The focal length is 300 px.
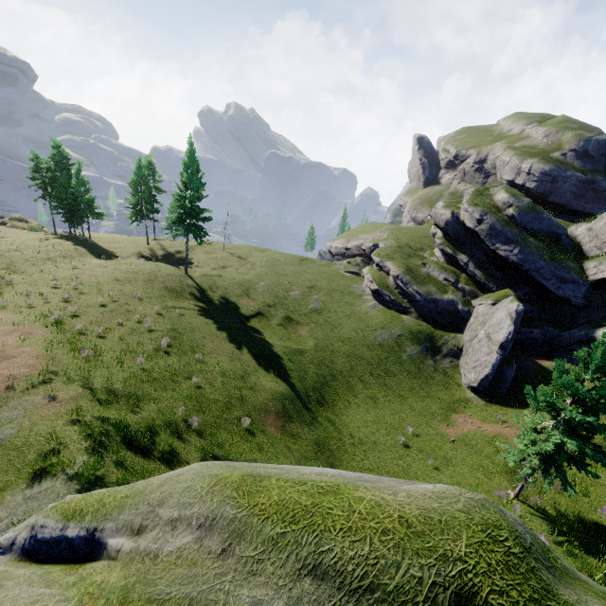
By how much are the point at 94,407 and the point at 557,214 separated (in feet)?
216

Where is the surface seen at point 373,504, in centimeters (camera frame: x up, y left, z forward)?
(-143, -50, 215)

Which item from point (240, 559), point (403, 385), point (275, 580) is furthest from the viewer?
point (403, 385)

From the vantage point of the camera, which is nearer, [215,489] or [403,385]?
[215,489]

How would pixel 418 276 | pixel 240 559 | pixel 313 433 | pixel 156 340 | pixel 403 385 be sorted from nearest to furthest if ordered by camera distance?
pixel 240 559
pixel 313 433
pixel 156 340
pixel 403 385
pixel 418 276

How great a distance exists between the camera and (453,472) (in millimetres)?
19750

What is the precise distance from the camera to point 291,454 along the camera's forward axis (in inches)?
720

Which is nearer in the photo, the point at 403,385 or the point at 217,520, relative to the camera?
the point at 217,520

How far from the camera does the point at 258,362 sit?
85.3 ft

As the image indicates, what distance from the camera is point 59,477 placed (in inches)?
398

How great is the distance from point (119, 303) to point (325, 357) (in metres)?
19.5

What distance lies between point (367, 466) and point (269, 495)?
20634 millimetres

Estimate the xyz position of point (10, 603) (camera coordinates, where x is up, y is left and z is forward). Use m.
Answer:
(-2.82, 2.74, 2.84)

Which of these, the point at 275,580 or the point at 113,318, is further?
the point at 113,318

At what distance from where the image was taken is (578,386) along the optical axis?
13.7 meters

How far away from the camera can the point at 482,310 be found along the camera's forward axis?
3186cm

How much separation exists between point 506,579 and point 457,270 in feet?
132

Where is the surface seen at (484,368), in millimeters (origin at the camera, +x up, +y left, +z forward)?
(-5918, -16307, 27250)

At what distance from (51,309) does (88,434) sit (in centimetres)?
1574

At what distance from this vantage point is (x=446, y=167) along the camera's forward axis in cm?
6375

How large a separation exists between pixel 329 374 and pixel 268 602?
27125mm

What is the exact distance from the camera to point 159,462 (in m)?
12.9

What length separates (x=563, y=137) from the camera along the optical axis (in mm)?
49094
